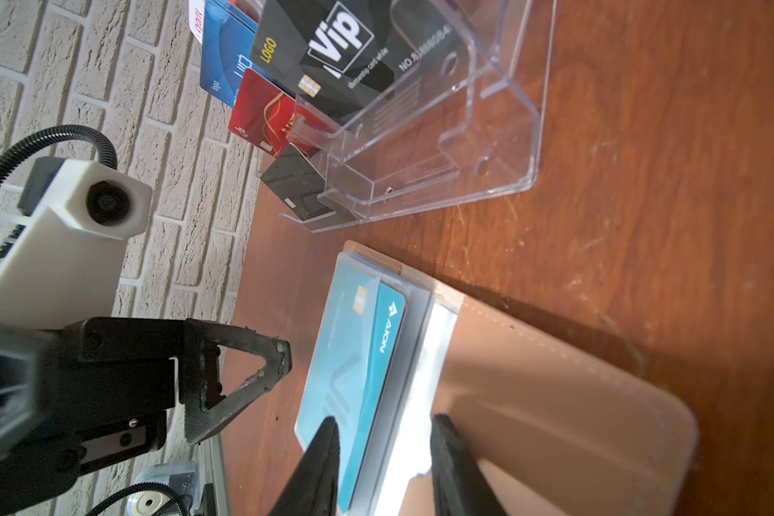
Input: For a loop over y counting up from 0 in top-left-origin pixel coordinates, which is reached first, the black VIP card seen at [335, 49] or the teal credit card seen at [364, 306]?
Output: the black VIP card
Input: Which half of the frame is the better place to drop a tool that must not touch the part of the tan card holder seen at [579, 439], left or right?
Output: left
